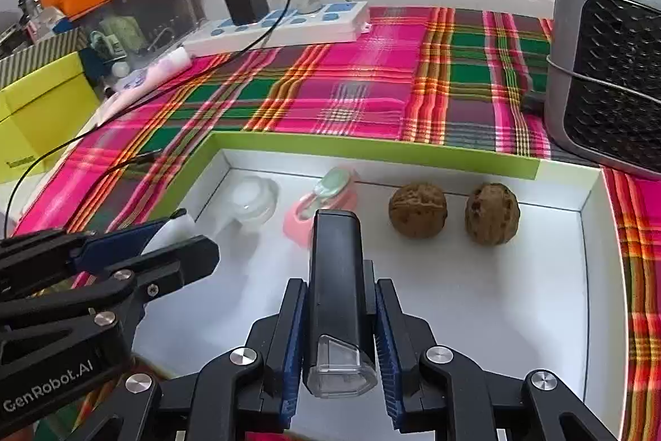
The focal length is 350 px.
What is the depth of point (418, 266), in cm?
16.8
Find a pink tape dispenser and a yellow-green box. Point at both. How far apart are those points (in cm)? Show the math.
Pink tape dispenser: pixel (333, 191), depth ~ 18.1 cm
Yellow-green box: pixel (57, 94), depth ~ 33.7 cm
Difference in the image plane ~ 39.6 cm
Depth difference = 33.7 - 18.1 = 15.6 cm
Distance = sqrt(difference in the image plane**2 + depth difference**2) = sqrt(39.6**2 + 15.6**2) = 42.6 cm
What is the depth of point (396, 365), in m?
0.075
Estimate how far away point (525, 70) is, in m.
0.269
